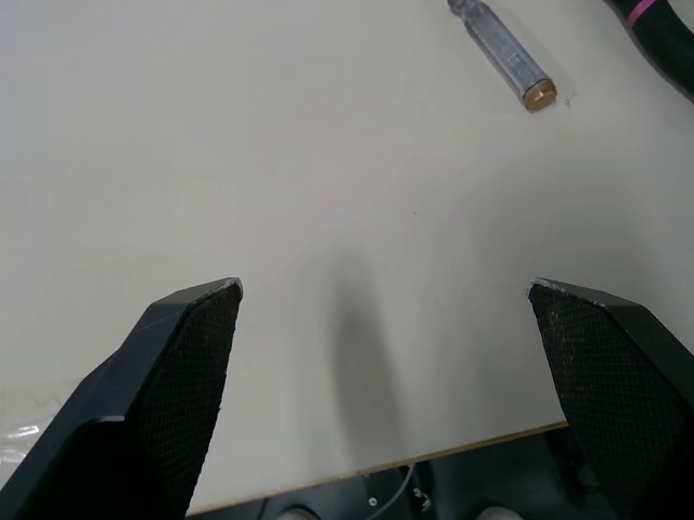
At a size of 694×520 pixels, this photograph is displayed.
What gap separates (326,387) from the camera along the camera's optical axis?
146 mm

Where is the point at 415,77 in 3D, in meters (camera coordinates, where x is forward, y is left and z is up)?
(0.181, -0.029, 0.077)

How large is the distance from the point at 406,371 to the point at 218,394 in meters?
0.076

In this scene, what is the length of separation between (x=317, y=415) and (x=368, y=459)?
0.072 feet

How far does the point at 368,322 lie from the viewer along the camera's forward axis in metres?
0.150

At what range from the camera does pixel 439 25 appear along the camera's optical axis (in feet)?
0.613

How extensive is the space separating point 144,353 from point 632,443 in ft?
0.247

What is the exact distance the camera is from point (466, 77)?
0.177m

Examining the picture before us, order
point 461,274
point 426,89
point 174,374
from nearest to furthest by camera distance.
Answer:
1. point 174,374
2. point 461,274
3. point 426,89

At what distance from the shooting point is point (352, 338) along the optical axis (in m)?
0.149

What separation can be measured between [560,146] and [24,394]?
22.7 centimetres

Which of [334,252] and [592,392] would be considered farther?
[334,252]

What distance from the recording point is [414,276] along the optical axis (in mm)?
153

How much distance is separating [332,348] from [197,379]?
0.079 m

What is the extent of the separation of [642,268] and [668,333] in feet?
0.296

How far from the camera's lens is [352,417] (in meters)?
0.142

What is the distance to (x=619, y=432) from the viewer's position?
2.68 inches

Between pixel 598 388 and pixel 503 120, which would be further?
pixel 503 120

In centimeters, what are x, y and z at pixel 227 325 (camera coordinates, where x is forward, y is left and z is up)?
(9.1, 2.6, -1.4)

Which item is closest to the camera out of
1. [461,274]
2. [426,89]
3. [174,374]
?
[174,374]

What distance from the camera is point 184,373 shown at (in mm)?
68

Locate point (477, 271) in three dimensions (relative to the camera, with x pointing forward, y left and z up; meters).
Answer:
(0.150, -0.045, -0.005)
